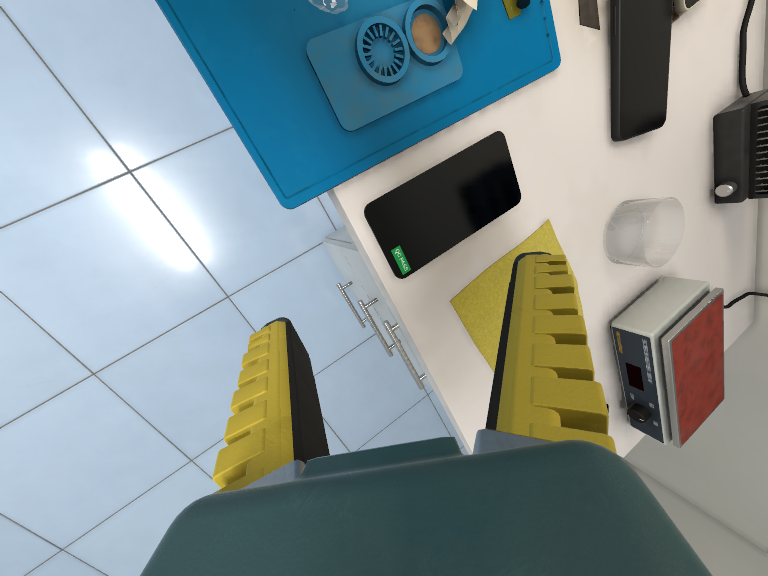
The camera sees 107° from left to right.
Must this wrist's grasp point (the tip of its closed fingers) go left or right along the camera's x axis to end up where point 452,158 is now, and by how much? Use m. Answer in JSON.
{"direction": "right", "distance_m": 0.052}

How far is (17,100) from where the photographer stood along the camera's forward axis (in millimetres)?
646

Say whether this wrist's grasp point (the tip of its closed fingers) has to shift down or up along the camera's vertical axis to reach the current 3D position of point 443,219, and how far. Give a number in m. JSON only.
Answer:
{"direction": "up", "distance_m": 0.075}

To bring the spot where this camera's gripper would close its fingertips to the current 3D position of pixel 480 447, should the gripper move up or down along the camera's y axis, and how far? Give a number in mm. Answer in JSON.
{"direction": "down", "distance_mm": 18}

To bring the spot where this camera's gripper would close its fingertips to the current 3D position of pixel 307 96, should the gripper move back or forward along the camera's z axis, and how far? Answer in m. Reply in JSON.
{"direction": "forward", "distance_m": 0.060}

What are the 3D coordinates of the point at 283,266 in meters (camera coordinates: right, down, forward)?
(-0.329, -0.070, 0.931)

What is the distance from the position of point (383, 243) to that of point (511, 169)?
15.1 cm

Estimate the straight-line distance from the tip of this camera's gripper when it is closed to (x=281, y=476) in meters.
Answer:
0.089

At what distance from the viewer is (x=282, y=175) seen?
203 millimetres

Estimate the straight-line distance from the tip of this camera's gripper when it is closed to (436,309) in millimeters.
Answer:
147

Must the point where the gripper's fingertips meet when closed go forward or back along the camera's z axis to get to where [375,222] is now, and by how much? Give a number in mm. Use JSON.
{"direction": "forward", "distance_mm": 97}

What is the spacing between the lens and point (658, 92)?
0.317 m

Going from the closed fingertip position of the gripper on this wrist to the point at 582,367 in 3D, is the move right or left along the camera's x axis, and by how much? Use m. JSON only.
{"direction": "right", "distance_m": 0.036}

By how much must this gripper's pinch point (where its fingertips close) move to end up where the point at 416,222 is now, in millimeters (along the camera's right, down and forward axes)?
(20, -70, 111)

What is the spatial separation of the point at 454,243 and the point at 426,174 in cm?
6.8

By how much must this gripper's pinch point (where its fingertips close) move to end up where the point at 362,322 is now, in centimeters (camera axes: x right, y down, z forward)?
(-7.6, 9.6, 75.2)

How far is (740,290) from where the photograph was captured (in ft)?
1.736

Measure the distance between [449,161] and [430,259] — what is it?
0.087 metres

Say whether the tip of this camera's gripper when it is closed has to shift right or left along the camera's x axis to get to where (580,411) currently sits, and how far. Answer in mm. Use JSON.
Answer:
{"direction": "right", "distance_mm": 30}

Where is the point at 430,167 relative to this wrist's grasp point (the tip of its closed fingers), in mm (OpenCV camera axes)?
(32, -117, 108)
